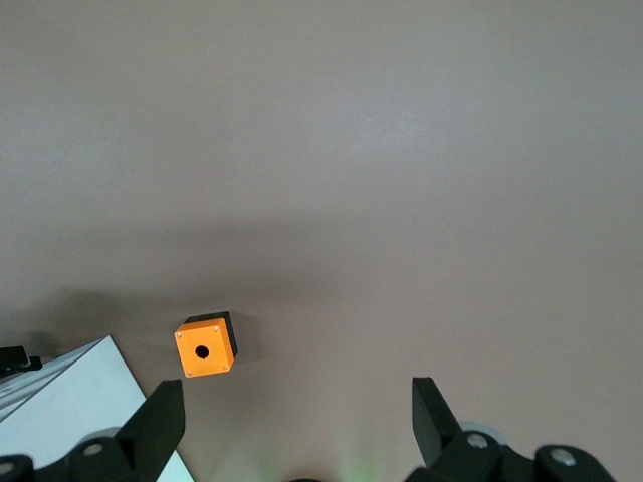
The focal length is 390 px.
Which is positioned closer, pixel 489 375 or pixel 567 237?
pixel 567 237

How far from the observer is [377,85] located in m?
0.58

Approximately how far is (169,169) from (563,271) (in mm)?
655

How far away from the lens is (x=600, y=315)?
0.65 metres

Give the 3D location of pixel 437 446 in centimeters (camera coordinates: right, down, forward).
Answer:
(3.4, 6.1, 11.6)

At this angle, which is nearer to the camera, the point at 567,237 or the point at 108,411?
the point at 108,411

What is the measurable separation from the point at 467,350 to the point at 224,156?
1.688ft

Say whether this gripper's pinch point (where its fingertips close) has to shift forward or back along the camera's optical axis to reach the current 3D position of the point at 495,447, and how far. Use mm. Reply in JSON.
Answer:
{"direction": "back", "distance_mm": 63}

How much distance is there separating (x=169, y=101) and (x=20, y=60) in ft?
0.74

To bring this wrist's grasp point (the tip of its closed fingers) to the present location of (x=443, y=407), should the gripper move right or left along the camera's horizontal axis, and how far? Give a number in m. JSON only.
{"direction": "right", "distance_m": 0.049}

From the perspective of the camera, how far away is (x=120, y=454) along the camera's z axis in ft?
0.33

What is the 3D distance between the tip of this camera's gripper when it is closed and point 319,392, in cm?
55.3

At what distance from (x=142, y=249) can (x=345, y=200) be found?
0.34 meters

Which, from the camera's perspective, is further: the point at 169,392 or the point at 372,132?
the point at 372,132

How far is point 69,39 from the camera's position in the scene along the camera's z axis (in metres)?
0.57

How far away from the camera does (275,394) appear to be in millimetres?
680

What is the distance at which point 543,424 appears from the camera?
2.255 feet

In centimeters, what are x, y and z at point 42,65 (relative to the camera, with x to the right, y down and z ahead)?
(-42.1, -26.5, 57.7)

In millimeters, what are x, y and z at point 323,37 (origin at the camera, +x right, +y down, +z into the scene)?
(-1, -300, 566)

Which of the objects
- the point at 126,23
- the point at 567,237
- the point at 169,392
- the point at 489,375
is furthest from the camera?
the point at 489,375

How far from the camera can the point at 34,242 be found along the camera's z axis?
2.063 ft

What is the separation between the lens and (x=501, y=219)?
61.7cm

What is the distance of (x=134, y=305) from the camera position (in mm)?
649

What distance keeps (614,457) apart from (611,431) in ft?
0.18

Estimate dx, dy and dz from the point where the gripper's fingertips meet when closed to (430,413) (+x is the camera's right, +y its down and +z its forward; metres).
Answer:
(0.044, -0.006, -0.042)

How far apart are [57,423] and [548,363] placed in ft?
2.44

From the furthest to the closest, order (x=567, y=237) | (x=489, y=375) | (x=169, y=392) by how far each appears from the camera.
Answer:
(x=489, y=375), (x=567, y=237), (x=169, y=392)
